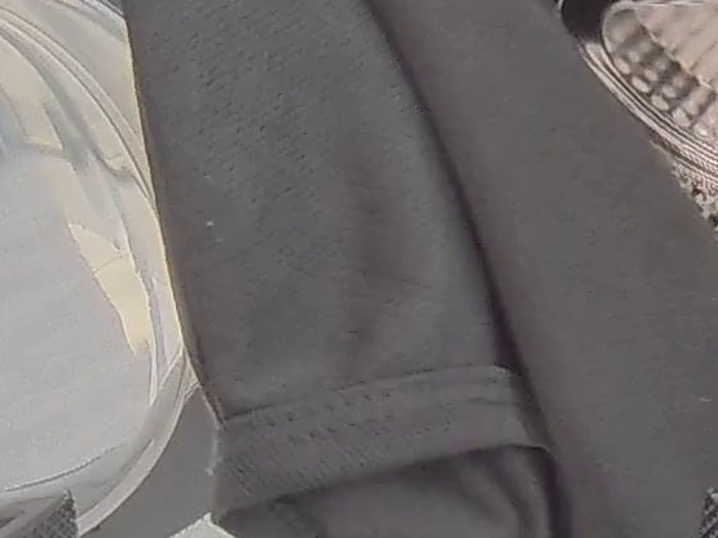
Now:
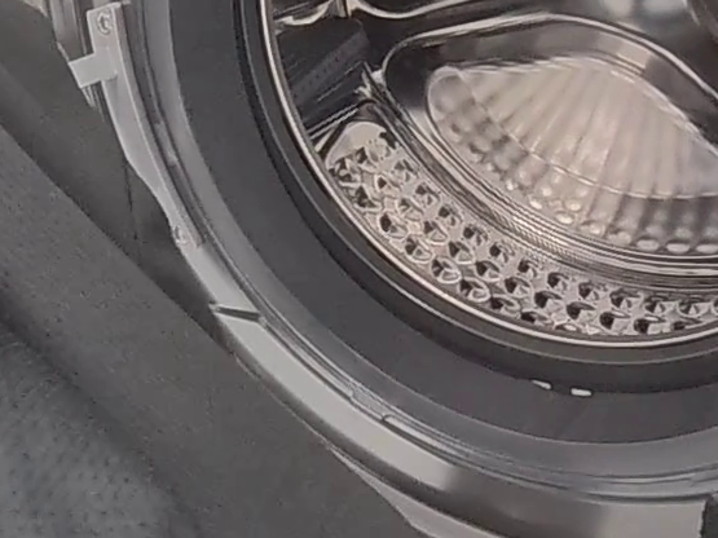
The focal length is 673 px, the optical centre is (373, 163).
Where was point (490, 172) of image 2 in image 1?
[660, 102]
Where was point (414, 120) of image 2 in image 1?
[589, 52]
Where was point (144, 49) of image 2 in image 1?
out of view
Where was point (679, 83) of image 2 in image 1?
out of view
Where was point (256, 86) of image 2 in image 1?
hidden
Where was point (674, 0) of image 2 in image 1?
out of view
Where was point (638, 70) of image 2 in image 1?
out of view
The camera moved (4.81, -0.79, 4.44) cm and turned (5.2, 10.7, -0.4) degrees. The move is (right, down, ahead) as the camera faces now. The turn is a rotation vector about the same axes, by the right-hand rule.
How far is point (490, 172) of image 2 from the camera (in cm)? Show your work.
In image 1: (660, 102)
Lens distortion: too large to triangulate
Estimated depth ~ 55.2 cm
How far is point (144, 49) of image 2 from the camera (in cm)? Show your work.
In image 1: out of view, so can't triangulate
Estimated depth ~ 30.1 cm
